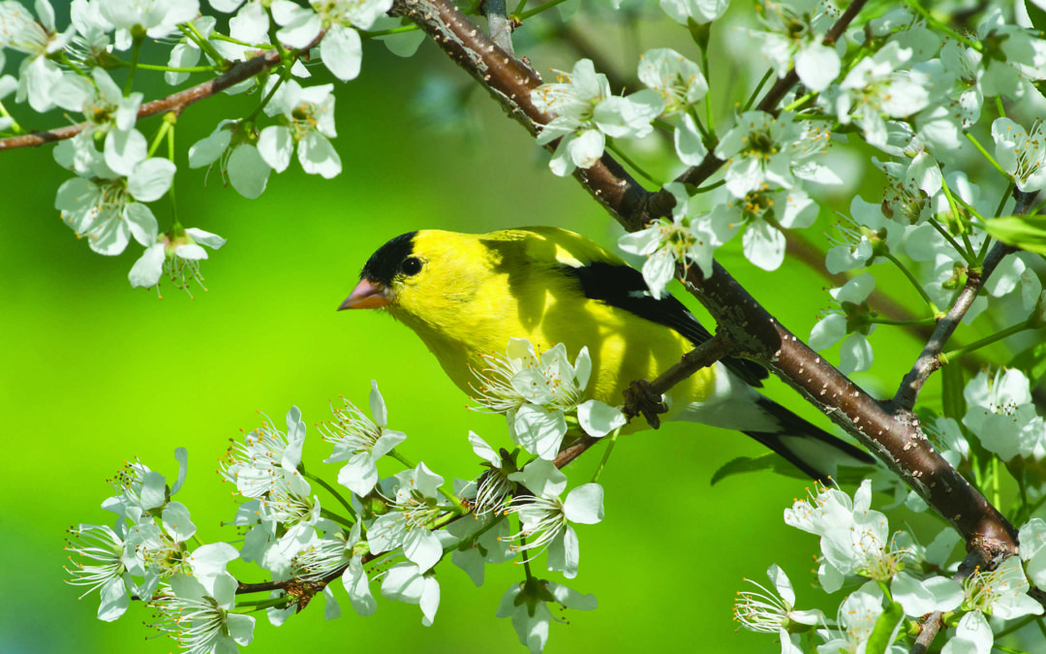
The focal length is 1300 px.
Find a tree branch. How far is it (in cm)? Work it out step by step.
Pixel: (954, 317)
Opposite edges: (898, 407), (1031, 194)
Size in the image = √((1031 - 898)² + (407 - 194)²) = 251 px
Actual size ≈ 5.5 cm
Distance = focal length × actual size / size in the image = 1300 × 5.5 / 251 = 28.5 cm
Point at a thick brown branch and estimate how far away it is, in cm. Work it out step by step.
Pixel: (853, 414)
Opposite edges: (691, 269), (1014, 548)
Size in the image = √((1014 - 691)² + (548 - 269)²) = 427 px
Actual size ≈ 9.2 cm
Distance = focal length × actual size / size in the image = 1300 × 9.2 / 427 = 28.0 cm
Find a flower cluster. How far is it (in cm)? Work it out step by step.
Pixel: (543, 395)
Opposite edges: (476, 370), (616, 428)
Size in the image = √((616 - 476)² + (428 - 370)²) = 152 px
Actual size ≈ 3.1 cm
Distance = focal length × actual size / size in the image = 1300 × 3.1 / 152 = 26.5 cm
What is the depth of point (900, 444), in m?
0.28
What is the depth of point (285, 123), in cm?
25.4
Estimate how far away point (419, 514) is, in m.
0.27
